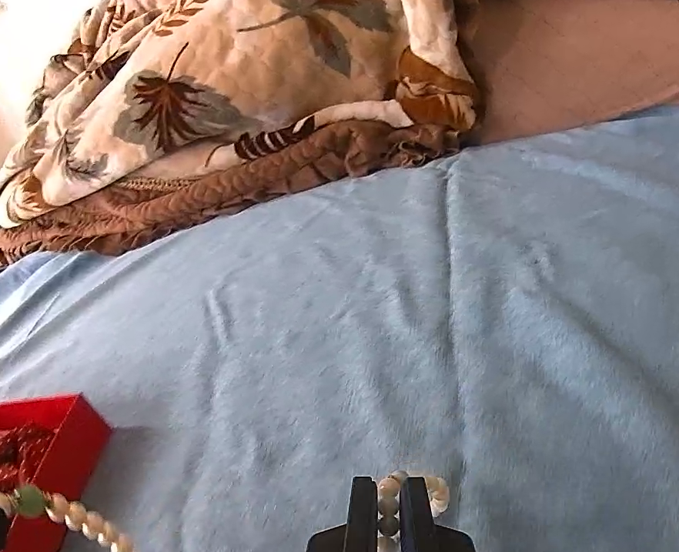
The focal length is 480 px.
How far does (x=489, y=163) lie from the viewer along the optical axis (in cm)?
39.6

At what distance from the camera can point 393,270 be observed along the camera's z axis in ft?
1.008

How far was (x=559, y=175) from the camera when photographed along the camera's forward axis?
344mm

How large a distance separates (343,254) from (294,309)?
0.061 metres

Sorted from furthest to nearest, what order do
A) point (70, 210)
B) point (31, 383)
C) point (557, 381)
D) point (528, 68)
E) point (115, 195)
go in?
1. point (70, 210)
2. point (115, 195)
3. point (528, 68)
4. point (31, 383)
5. point (557, 381)

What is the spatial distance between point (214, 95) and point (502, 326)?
351 mm

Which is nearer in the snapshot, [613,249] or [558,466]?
[558,466]

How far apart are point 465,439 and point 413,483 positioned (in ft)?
0.282

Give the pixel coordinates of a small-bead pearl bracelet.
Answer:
(389, 529)

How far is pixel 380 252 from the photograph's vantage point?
0.329 meters

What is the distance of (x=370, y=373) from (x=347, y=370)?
0.048 feet

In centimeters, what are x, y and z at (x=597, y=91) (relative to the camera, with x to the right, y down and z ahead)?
(25.6, -20.4, 41.3)

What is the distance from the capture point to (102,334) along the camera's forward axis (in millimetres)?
395

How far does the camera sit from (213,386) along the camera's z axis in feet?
0.920

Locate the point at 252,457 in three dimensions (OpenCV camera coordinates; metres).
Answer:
(-0.045, 0.090, 0.223)

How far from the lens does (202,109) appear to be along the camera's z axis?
1.435 ft

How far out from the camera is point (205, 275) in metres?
0.402
